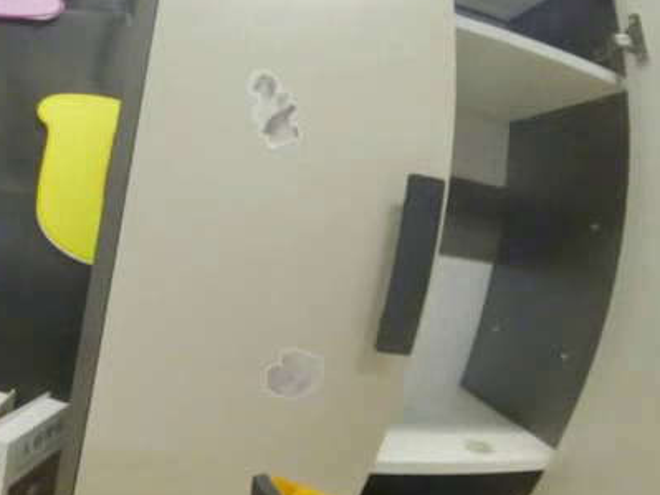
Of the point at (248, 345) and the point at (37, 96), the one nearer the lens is the point at (248, 345).
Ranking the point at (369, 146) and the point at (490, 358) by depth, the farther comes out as the point at (490, 358).
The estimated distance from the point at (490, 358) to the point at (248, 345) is 20.4 inches.
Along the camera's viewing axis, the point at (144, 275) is 16.1 inches out.
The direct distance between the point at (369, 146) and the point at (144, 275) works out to 8.9 inches.
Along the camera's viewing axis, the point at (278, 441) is 17.8 inches out.
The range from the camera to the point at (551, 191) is 29.1 inches.
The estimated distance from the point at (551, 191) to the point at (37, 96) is 34.5 inches.
